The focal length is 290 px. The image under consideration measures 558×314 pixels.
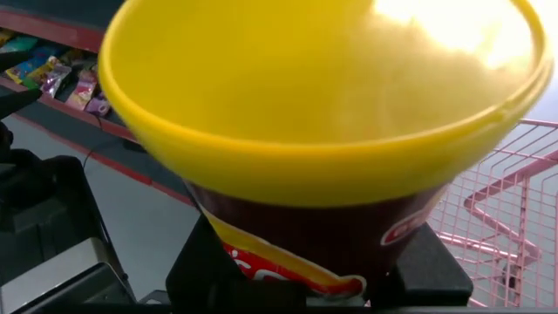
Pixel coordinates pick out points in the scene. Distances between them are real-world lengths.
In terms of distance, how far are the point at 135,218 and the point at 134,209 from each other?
4.6cm

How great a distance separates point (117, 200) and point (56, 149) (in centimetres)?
57.6

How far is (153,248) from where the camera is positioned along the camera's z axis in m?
1.218

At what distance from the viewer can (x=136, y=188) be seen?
4.537 feet

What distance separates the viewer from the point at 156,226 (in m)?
1.264

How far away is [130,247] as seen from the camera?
124.2 cm

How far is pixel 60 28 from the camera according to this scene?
0.574 m

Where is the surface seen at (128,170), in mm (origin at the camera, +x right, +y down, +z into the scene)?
(-722, 63, 1383)

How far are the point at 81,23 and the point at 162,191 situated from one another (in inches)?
35.62

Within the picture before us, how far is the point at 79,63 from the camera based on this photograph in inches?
48.35

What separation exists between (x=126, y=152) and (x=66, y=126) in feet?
1.646

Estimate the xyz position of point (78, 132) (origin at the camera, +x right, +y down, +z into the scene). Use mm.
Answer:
(-1090, -140, 1563)

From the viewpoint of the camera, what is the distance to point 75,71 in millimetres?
1171

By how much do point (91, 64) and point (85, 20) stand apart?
769 mm

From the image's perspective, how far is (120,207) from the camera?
134.8cm

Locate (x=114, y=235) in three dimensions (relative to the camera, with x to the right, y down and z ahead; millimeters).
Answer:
(-735, 353, 1287)

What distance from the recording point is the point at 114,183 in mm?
1420
